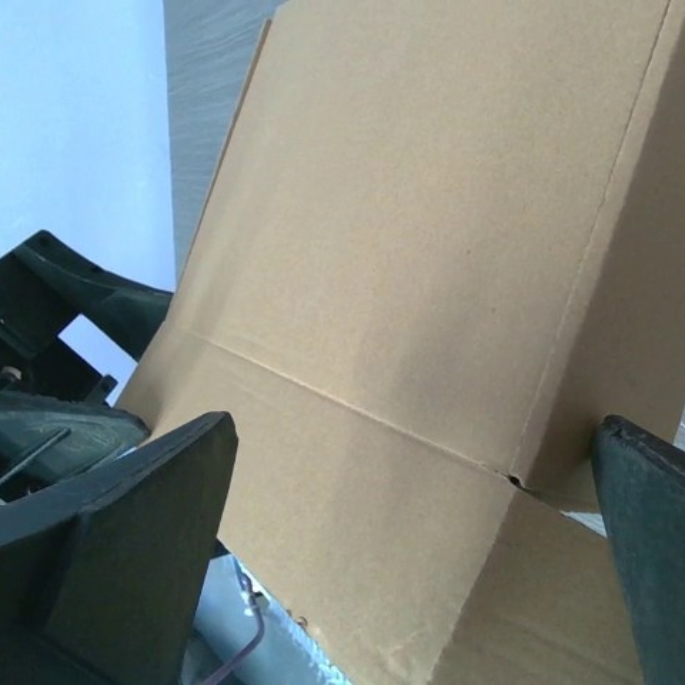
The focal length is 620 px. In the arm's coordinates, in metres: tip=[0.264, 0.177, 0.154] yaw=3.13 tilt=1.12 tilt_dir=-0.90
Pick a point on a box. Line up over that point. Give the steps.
Box: pixel (451, 288)
Going straight down, the gripper lands at: (449, 417)
Offset right in the picture ≈ -0.012 m
Offset up in the picture ≈ 0.033 m
Picture right, in the arm's axes = (cos(yaw), sin(yaw)) = (cos(3.13), sin(3.13)) = (-1.000, 0.012)
Picture up, in the arm's axes = (-sin(yaw), cos(yaw)) = (-0.012, -1.000)
Move = offset right * picture right + offset up * picture up = -0.012 * (-1.000, 0.012) + 0.033 * (-0.012, -1.000) = (0.012, -0.033) m
Goal = tip + move = (0.264, 0.177) + (0.012, -0.033) = (0.276, 0.144) m
Length of the move = sqrt(0.012^2 + (-0.033)^2) = 0.035 m
Lined up already (within 0.02 m)? 0.035 >= 0.02, so no
